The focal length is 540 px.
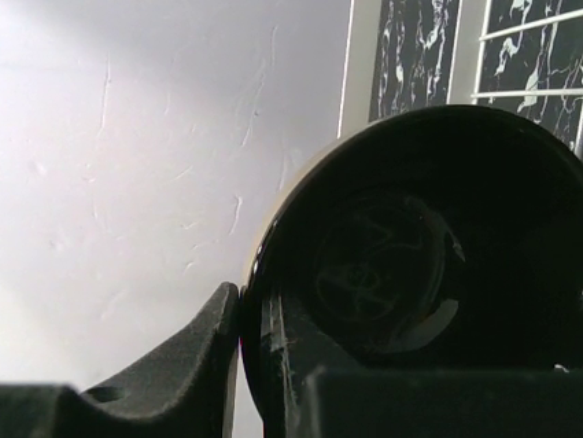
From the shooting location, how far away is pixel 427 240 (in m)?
0.19

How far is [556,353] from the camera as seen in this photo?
169 mm

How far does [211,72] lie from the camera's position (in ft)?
2.32

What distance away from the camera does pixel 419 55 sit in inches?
18.84

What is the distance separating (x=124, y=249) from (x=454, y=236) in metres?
0.65

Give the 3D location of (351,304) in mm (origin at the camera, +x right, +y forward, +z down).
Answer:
(21, 191, 30)

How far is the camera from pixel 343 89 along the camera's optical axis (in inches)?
28.70

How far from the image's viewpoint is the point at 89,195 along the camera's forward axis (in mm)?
740

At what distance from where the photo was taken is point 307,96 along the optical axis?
2.392 feet

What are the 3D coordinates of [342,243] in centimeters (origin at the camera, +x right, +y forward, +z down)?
(1.7, 18.6, 0.9)

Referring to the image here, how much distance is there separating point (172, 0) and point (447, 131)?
612mm

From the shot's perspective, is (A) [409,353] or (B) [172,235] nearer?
(A) [409,353]

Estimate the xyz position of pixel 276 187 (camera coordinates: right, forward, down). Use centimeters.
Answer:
(-2.1, 76.2, -4.4)

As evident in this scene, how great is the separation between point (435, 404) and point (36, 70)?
76.2 cm

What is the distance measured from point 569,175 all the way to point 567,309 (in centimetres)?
4.3

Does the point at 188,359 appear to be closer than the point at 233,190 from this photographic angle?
Yes

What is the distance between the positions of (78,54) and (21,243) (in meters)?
0.28

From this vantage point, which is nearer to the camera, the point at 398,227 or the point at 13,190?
the point at 398,227

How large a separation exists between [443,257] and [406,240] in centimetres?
1.5

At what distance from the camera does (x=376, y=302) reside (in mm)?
192

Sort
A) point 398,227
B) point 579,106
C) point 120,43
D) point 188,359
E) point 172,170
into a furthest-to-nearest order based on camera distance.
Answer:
point 172,170, point 120,43, point 579,106, point 398,227, point 188,359

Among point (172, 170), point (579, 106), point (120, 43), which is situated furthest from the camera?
point (172, 170)

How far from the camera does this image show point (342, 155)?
0.14 metres
